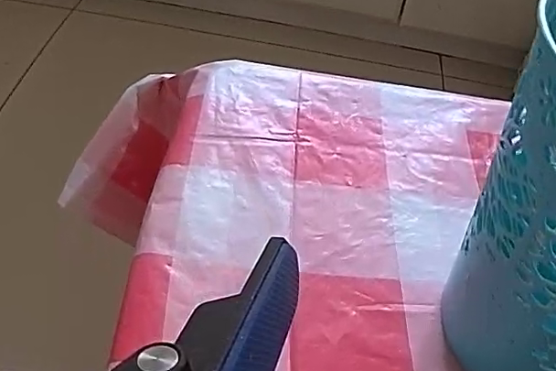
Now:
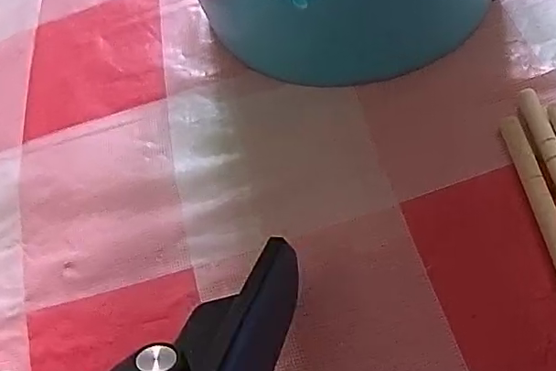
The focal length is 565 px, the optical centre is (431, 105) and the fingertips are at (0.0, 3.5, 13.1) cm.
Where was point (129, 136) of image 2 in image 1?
out of view
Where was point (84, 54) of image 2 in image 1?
[338, 321]
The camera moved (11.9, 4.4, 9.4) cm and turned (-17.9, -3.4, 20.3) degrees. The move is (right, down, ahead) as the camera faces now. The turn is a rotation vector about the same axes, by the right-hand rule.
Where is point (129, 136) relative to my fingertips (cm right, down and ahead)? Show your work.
In image 1: out of view, so can't triangulate
Depth ~ 15.2 cm
Right of the camera ~ -9.1 cm
Down from the camera ~ 0.9 cm
From the fingertips = (right, down, depth) - fingertips = (-9.1, 0.9, 15.2) - (0.0, 3.5, 13.1) = (-9.1, -2.6, 2.1) cm
Would closing now pinch that exact spot? no
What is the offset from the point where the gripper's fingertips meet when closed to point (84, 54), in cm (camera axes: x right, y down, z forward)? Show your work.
In image 1: (338, 321)
Lens distortion: too large to triangulate
Depth ~ 17.1 cm
Right of the camera ~ -12.2 cm
Down from the camera ~ -1.8 cm
From the fingertips = (right, down, depth) - fingertips = (-12.2, -1.8, 17.1) - (0.0, 3.5, 13.1) = (-12.2, -5.3, 4.0) cm
Would closing now pinch that exact spot? no
